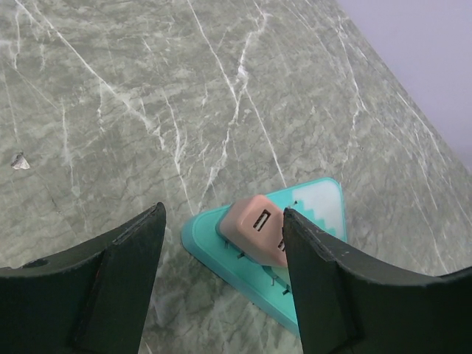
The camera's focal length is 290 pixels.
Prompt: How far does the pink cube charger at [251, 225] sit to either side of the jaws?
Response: 1.5 centimeters right

